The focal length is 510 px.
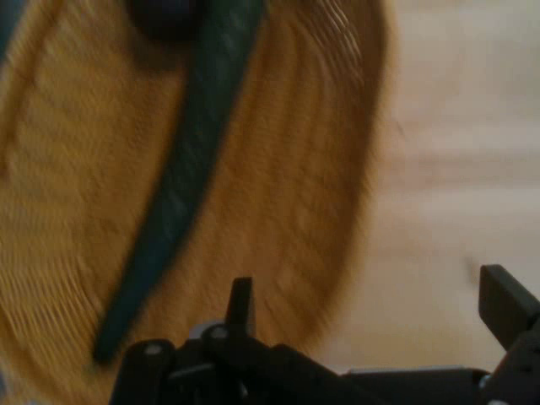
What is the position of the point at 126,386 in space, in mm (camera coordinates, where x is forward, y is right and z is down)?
(106, -30, 38)

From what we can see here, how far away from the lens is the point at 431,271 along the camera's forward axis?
1.153 ft

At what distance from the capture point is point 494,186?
0.36 metres

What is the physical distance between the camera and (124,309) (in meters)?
0.36

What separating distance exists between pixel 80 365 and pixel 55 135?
17.0 centimetres

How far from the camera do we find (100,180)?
0.39m

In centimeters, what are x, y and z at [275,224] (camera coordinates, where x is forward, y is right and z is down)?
(36.8, 0.4, 1.7)

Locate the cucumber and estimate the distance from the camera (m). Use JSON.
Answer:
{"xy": [198, 160], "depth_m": 0.354}

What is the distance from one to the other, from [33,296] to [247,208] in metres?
0.17

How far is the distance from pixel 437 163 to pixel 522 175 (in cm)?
5.7

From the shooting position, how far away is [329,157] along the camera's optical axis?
374 mm

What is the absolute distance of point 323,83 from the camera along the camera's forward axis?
388mm

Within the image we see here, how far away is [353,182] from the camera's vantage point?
36.5 centimetres

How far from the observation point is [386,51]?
33.0 centimetres

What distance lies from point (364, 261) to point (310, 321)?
5.7 cm

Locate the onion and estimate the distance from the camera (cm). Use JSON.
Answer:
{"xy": [160, 13], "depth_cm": 36.7}
